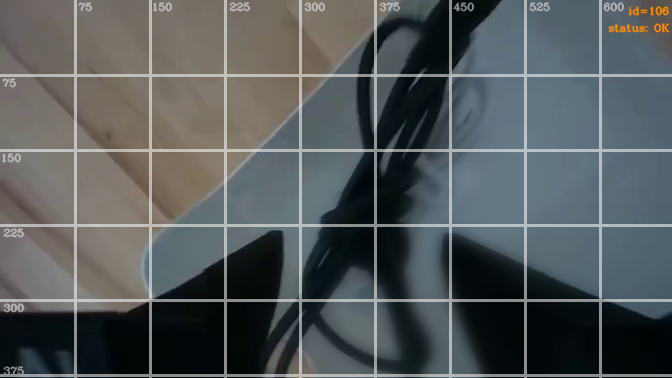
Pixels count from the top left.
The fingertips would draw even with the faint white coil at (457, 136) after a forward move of 84 mm.
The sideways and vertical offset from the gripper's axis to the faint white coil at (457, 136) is 53 mm right and 21 mm up.
